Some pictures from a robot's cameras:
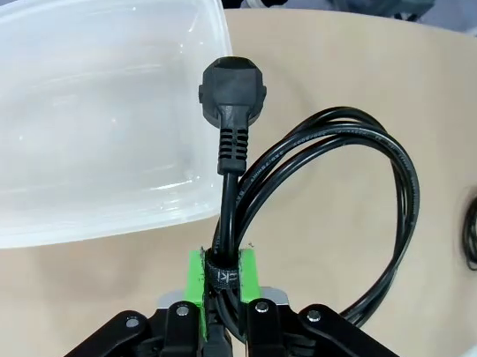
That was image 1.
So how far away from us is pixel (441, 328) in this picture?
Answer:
423mm.
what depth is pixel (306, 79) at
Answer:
373mm.
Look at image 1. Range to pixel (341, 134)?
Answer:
157mm.
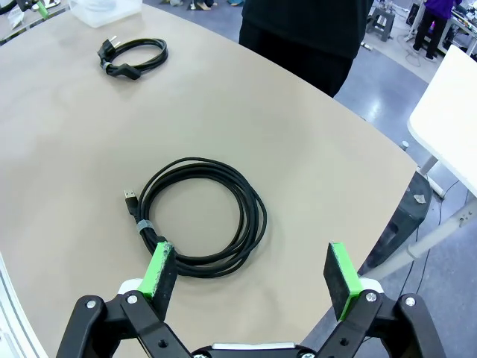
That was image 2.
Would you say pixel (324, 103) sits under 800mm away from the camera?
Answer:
Yep.
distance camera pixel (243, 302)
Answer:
271mm.
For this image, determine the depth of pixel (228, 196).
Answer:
343mm.
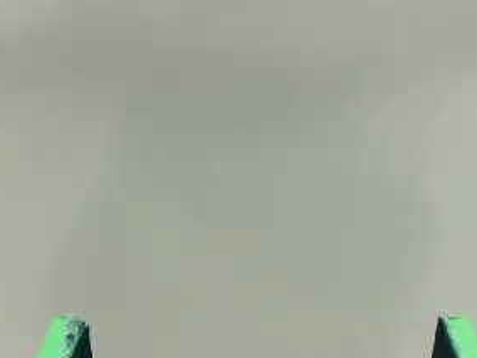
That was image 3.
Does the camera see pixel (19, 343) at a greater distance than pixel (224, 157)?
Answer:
Nope.
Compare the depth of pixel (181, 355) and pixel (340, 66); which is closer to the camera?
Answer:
Pixel (181, 355).
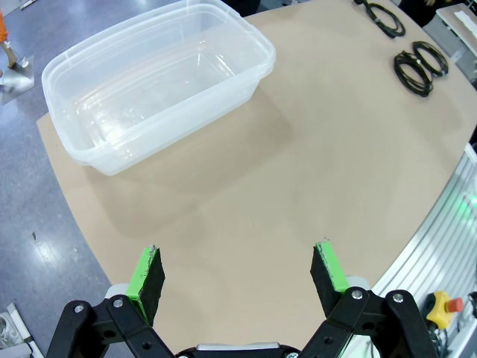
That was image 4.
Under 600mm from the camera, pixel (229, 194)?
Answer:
Yep.
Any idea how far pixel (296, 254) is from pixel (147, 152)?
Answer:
273mm.
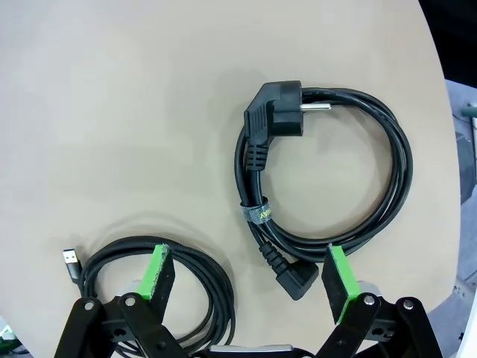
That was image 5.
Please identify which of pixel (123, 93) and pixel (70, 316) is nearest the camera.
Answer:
Pixel (70, 316).
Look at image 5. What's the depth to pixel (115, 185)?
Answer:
201mm.
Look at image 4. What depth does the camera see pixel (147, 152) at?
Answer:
391mm.
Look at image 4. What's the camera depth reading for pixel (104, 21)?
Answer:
1650mm.
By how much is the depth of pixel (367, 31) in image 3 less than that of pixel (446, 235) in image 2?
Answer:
174mm.
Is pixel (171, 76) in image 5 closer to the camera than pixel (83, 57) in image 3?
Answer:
Yep.
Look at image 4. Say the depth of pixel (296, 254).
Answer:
394mm.
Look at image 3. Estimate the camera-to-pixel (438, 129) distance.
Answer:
409mm.
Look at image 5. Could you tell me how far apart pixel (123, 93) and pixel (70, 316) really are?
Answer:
161mm.
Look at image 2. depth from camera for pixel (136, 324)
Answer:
77mm.
